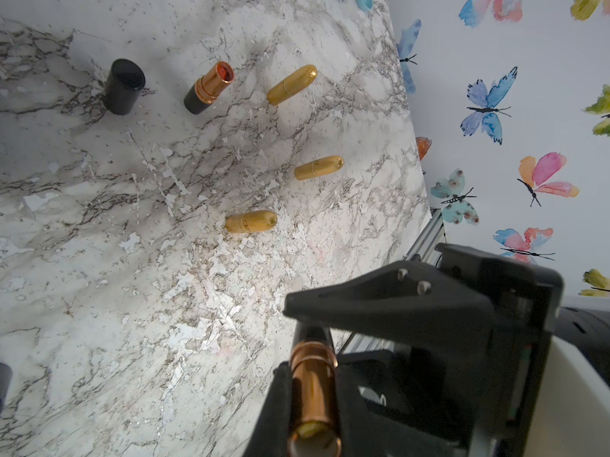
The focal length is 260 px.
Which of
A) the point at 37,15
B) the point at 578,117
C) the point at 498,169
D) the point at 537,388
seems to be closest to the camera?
the point at 537,388

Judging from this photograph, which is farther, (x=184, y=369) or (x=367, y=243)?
(x=367, y=243)

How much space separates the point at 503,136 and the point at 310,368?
2.314ft

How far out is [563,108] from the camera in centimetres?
50.2

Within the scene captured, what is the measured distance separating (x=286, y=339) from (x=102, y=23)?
1.101ft

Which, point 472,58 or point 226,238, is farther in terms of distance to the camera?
point 472,58

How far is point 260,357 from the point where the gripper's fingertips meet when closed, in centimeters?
22.5

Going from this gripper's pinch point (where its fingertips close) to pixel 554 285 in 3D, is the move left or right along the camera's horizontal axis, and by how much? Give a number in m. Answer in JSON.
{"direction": "right", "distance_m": 0.089}

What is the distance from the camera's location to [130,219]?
21.3cm

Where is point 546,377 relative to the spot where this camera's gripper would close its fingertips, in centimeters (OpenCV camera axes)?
(8.4, -0.2, -0.6)

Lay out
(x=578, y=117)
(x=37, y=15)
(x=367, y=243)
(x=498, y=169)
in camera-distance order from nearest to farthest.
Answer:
(x=37, y=15), (x=367, y=243), (x=578, y=117), (x=498, y=169)

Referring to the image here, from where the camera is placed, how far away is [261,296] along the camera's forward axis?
29.9 centimetres

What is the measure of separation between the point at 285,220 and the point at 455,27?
57.2cm

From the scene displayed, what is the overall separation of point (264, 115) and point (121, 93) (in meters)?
0.158

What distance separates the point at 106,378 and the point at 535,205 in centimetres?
81.4

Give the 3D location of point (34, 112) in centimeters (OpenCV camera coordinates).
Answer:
(-18.4, -7.4, 17.8)

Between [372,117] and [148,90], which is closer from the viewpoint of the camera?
[148,90]

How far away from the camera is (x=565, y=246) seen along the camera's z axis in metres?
0.590

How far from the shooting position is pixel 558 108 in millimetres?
506

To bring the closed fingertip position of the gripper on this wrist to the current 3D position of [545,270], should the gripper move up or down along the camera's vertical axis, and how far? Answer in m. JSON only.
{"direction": "up", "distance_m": 0.037}

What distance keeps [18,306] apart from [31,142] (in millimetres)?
102

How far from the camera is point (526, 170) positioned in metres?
0.578

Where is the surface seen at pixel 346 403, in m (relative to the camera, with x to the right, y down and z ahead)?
(0.012, 0.048, 0.074)

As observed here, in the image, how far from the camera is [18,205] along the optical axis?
170 millimetres

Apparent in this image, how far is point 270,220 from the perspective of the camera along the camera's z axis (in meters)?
0.226

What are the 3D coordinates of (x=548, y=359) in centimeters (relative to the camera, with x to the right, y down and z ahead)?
(8.7, 4.4, 9.0)

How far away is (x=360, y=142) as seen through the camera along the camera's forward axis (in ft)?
1.507
